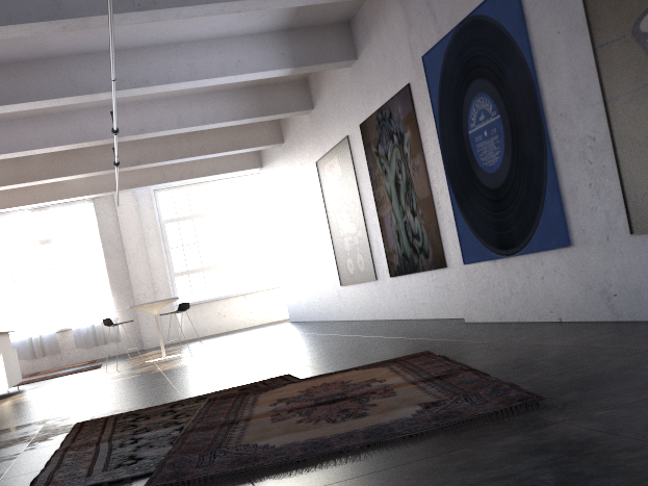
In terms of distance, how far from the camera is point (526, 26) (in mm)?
6924

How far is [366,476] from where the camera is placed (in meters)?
3.13

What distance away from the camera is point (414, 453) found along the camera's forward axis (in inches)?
131

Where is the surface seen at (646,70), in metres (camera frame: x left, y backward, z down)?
(-1.96, -5.50, -1.05)

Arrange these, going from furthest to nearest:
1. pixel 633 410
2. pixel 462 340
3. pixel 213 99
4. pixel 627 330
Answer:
pixel 213 99
pixel 462 340
pixel 627 330
pixel 633 410

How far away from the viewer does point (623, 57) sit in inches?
225

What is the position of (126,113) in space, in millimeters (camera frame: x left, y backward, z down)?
(2989, -14334, -1957)

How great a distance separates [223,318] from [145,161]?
6747mm

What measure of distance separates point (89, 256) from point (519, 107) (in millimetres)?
16698

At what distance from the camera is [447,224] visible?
934cm

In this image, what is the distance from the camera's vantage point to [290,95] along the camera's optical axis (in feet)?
48.9

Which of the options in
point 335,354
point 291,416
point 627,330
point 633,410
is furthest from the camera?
point 335,354

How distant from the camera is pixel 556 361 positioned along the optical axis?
4.96 m

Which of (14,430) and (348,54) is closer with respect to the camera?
(14,430)

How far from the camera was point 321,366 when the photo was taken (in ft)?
25.2

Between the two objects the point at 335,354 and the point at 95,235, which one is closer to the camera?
the point at 335,354

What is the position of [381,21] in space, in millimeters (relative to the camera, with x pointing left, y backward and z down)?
(-677, -10904, -2615)

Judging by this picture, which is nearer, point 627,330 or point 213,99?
point 627,330

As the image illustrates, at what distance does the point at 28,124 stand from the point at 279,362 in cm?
691

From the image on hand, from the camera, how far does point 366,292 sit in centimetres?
1385

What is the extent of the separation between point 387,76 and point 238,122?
4.35 metres

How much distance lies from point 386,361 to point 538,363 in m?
1.87

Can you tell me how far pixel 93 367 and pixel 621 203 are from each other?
13.2 m
